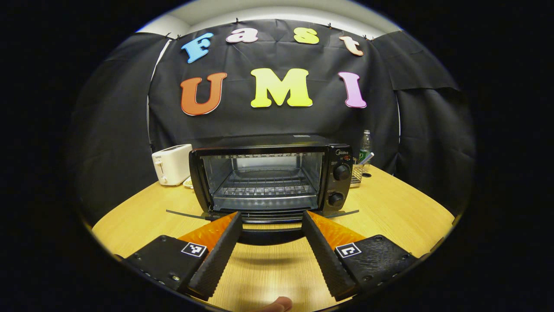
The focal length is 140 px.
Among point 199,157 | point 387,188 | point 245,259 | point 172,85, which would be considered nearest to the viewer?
point 245,259

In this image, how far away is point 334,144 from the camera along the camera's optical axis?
0.794 ft

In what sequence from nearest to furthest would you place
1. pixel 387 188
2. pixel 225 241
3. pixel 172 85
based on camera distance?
1. pixel 225 241
2. pixel 387 188
3. pixel 172 85

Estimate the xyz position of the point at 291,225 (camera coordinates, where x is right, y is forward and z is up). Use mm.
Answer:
(35, 262, -159)

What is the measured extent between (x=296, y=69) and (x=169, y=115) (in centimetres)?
81.5

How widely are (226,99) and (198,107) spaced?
0.173m

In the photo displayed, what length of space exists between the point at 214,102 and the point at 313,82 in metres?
0.562

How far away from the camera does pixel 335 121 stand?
68.9 centimetres

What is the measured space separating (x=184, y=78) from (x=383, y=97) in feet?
4.242

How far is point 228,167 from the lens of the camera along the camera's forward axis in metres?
0.416

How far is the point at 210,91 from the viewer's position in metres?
0.623

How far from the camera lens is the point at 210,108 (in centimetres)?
64.8

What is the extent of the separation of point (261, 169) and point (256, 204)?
0.738 feet

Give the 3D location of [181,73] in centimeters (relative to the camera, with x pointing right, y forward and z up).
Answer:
(-60.1, 55.6, 63.1)

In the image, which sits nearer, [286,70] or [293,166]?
[293,166]

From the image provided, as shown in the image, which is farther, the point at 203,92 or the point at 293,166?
the point at 203,92

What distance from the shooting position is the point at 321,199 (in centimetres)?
27.1

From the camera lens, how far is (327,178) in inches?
9.92

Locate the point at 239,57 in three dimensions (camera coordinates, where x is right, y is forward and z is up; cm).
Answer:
(-21.2, 58.8, 68.8)

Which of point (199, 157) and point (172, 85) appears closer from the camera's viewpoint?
point (199, 157)

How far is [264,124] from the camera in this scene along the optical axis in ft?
2.237

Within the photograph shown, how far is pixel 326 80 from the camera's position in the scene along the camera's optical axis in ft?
2.108

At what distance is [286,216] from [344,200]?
0.132 meters
